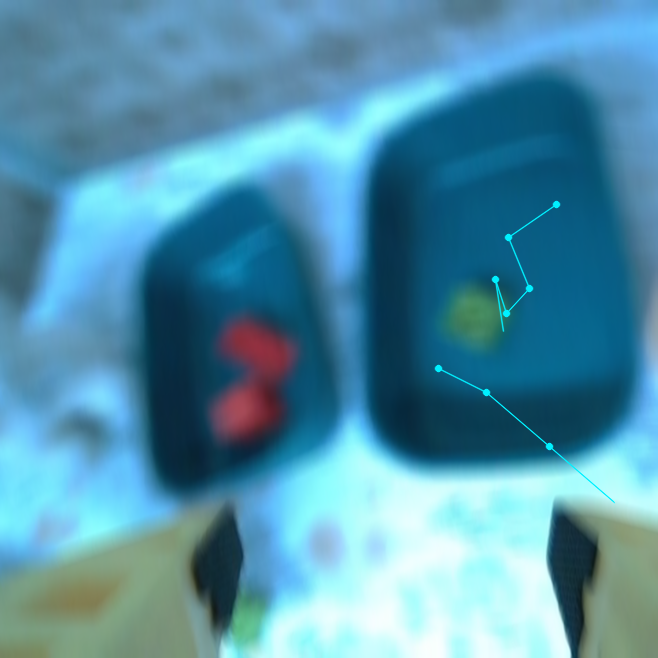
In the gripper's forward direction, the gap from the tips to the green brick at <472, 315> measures 258 mm.
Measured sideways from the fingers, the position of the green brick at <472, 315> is 55 mm to the right.
